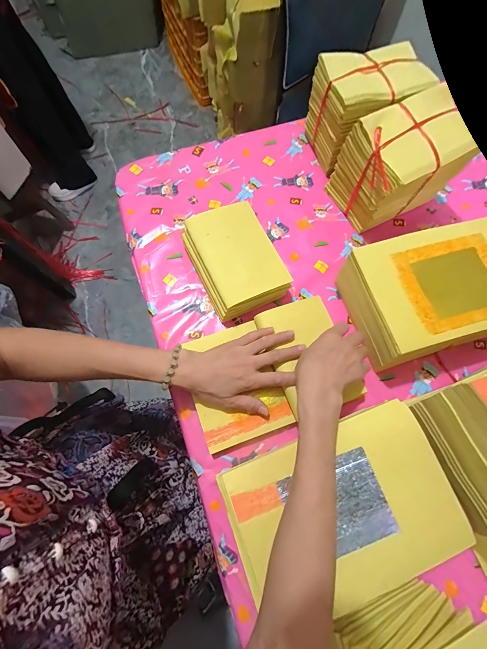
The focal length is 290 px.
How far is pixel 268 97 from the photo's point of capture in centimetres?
117.8

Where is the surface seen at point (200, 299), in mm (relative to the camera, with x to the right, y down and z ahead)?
(-70, -42, 482)

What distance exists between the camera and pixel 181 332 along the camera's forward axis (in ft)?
1.527

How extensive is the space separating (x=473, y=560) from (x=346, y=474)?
225 mm

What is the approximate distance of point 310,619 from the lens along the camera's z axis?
0.231 metres

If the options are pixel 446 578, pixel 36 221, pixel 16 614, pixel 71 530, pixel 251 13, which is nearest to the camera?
pixel 16 614

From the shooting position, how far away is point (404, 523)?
31.4 centimetres

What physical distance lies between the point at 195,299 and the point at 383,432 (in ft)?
1.074

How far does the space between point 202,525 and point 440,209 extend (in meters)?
0.729

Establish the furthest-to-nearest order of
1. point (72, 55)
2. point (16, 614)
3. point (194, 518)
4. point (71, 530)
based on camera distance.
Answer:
1. point (72, 55)
2. point (194, 518)
3. point (71, 530)
4. point (16, 614)

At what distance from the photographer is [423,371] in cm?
45.5

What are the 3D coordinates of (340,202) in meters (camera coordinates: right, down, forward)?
(0.181, -0.228, 0.544)

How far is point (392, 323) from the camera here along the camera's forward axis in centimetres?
39.2

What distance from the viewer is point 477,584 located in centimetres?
36.9

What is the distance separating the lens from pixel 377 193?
442 millimetres

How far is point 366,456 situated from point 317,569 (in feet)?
0.429

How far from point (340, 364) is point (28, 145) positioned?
1.719m

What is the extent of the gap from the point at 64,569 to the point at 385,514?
31.3cm

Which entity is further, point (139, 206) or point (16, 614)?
point (139, 206)

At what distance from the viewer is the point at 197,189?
54.9 cm

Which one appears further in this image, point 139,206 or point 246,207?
point 139,206

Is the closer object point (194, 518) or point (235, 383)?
point (235, 383)

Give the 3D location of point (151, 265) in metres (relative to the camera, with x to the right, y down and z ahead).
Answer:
(-0.158, -0.101, 0.500)
